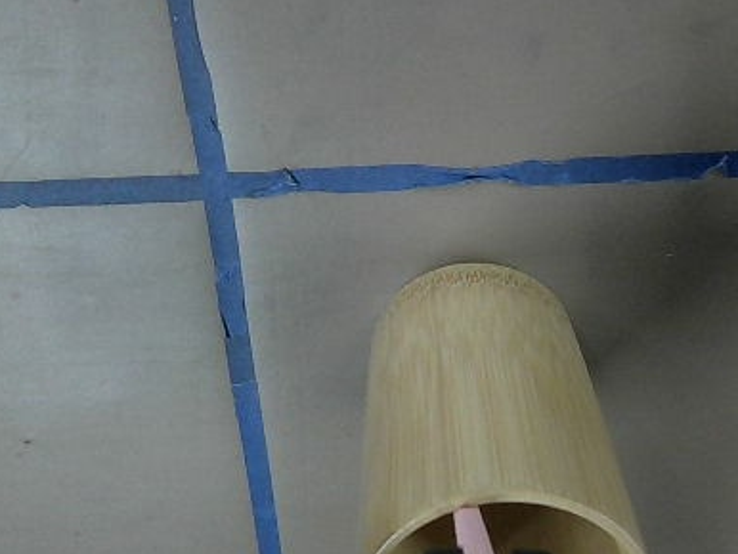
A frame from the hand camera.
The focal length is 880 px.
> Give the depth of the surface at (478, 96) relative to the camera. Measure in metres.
0.298 metres.
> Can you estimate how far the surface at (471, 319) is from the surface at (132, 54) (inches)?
5.6 inches.
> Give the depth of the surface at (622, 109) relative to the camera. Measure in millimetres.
298 millimetres.
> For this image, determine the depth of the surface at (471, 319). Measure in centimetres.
29.1 centimetres.
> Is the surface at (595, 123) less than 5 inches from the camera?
No.
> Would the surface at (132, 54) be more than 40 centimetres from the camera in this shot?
No.
